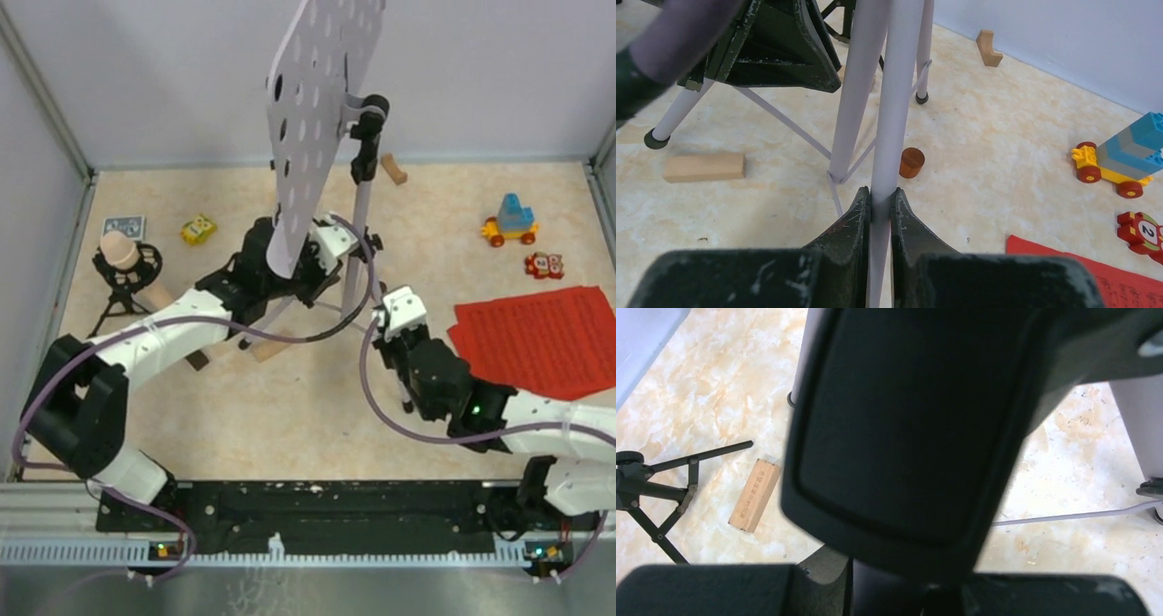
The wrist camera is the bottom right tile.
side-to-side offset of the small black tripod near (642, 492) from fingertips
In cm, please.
left by 22 centimetres
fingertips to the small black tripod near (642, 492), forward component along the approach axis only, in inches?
3 inches
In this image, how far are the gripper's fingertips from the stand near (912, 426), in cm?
11 centimetres
